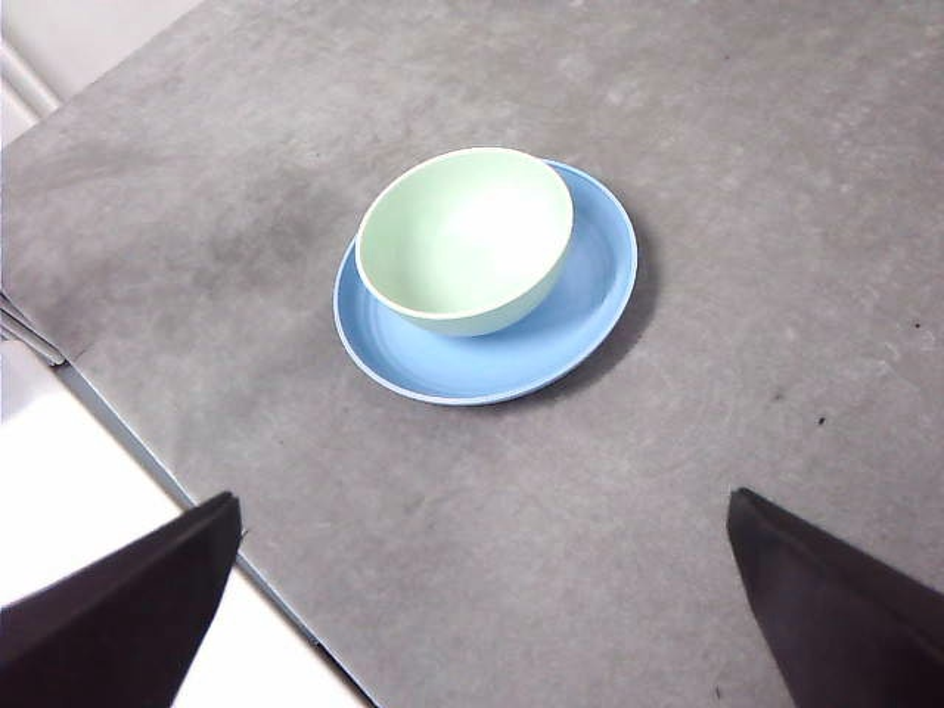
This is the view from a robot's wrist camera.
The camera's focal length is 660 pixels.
Q: How far does the arm still need to advance before the fingertips are even with the bowl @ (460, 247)?
a. 0.171 meters b. 0.350 meters
A: b. 0.350 meters
Q: How far does the arm still need to advance before the fingertips are even with the plate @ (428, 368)?
a. 0.284 meters b. 1.157 meters c. 0.573 meters d. 0.141 meters
A: a. 0.284 meters
Q: Is the bowl within 0.017 meters of the gripper's line of approach?
a. Yes b. No
A: b. No
Q: How much left-right adjustment before the fingers are lined up with the plate?
a. left 0.035 meters b. right 0.035 meters
A: a. left 0.035 meters
